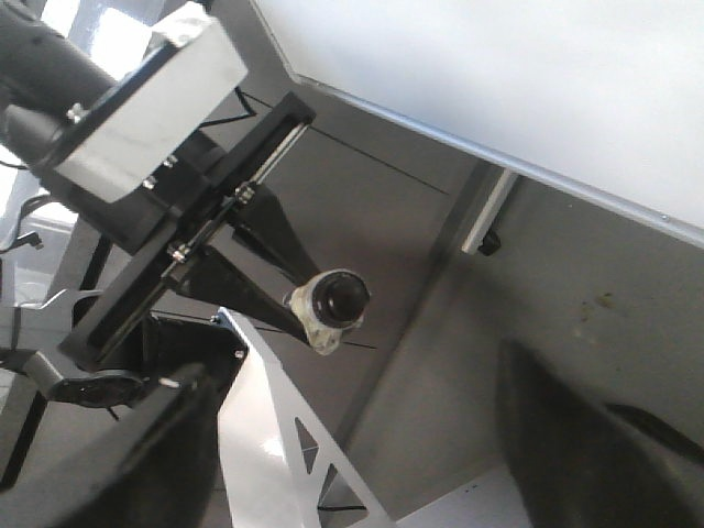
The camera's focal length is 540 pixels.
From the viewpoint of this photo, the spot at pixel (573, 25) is 320 millimeters away.
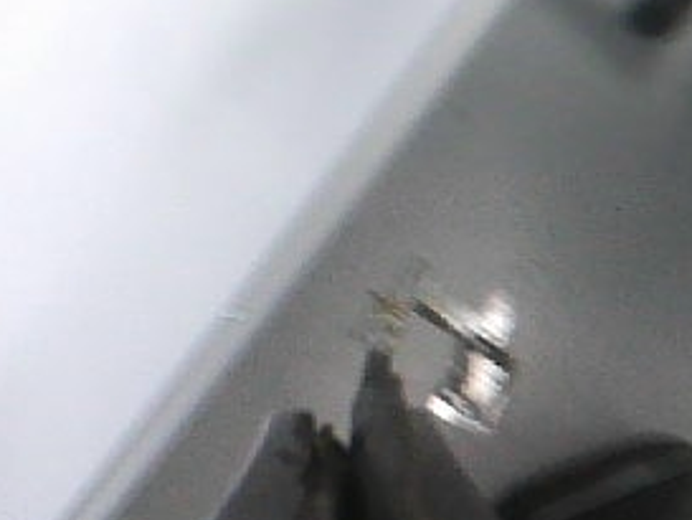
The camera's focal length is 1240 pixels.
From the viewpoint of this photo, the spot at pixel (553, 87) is 1175 millimeters away.
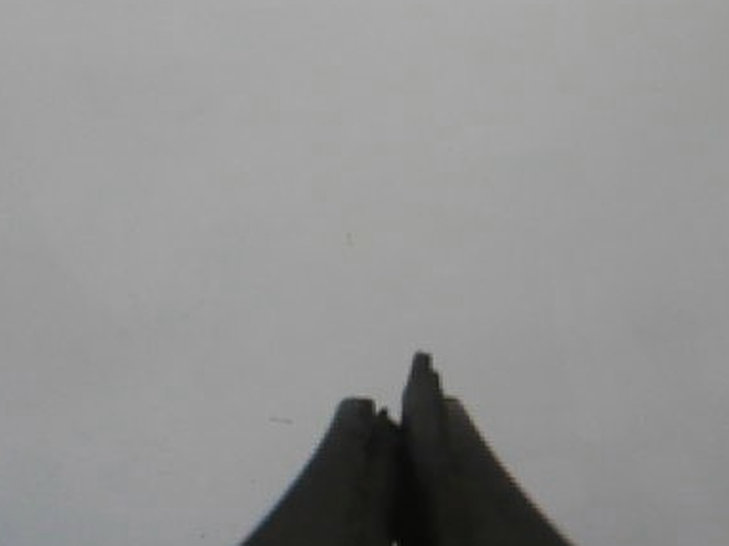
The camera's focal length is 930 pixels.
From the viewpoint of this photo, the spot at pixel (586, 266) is 341 millimeters away.
